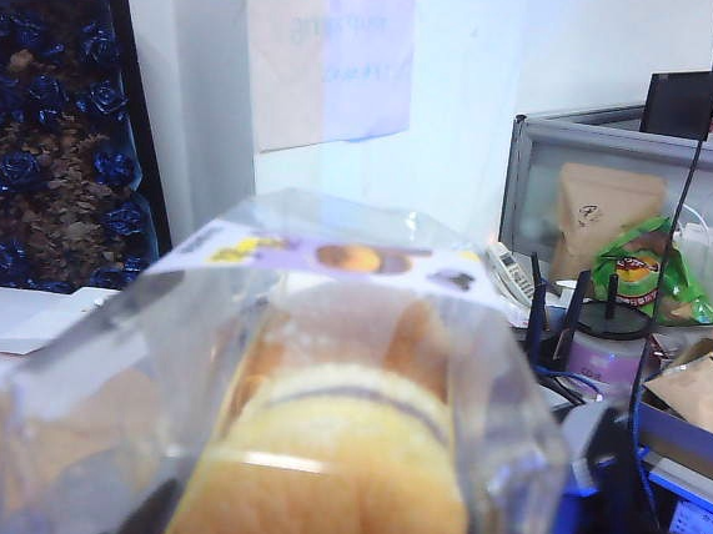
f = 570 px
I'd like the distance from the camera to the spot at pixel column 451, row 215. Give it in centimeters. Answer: 109.5
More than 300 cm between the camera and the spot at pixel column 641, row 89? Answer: No
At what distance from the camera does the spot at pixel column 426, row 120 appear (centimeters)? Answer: 96.1
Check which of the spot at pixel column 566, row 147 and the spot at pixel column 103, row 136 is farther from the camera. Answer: spot at pixel column 566, row 147
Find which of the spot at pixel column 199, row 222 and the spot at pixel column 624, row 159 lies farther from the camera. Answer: spot at pixel column 624, row 159
